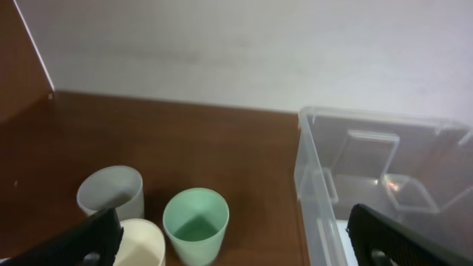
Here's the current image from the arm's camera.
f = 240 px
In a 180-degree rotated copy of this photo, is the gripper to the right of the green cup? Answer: no
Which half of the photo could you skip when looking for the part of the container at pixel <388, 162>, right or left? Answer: left
